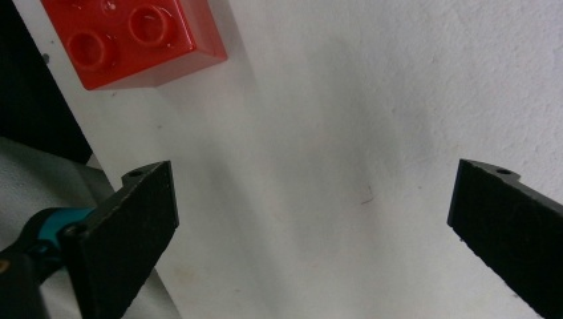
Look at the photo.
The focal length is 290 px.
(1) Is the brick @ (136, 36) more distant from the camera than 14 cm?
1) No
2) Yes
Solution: 1) No
